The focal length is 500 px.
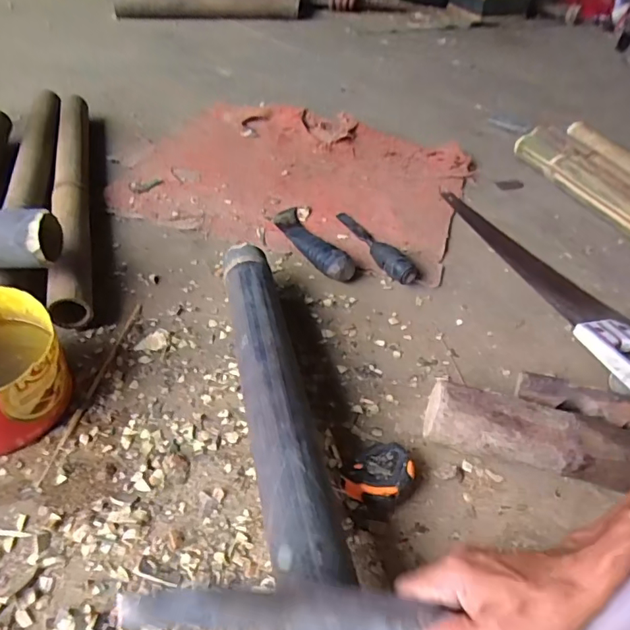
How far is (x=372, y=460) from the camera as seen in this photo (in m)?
0.505

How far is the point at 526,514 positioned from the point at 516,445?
0.233 ft

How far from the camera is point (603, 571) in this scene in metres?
0.297

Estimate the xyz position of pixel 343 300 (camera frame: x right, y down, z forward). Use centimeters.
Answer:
(4.0, -2.0, 71.2)

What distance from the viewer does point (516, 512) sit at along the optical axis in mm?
510

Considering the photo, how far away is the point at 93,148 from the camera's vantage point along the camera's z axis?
0.932 m

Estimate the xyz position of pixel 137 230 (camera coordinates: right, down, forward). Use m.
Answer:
(-0.283, -0.135, 0.801)

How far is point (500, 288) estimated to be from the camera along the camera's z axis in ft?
2.445

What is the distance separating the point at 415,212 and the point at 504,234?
155 millimetres

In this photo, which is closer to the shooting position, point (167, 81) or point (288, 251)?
point (288, 251)

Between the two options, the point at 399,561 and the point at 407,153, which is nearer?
the point at 399,561

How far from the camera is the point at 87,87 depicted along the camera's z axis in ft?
3.884

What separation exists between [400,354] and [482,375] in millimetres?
104

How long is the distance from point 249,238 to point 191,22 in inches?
43.23

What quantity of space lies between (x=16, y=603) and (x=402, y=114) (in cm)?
121.6

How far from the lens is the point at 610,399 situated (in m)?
0.548

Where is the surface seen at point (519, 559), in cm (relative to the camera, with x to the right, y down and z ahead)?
(12.9, 15.5, 31.7)

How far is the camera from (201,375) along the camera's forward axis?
0.604 meters

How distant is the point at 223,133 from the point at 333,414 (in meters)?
0.719

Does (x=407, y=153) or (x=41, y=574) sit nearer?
(x=41, y=574)

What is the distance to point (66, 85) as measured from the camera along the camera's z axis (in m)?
1.167

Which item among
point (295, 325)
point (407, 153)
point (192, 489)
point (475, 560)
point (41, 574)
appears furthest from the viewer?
point (407, 153)

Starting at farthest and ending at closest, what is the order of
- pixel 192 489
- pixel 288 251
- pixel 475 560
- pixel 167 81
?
pixel 167 81 → pixel 288 251 → pixel 192 489 → pixel 475 560
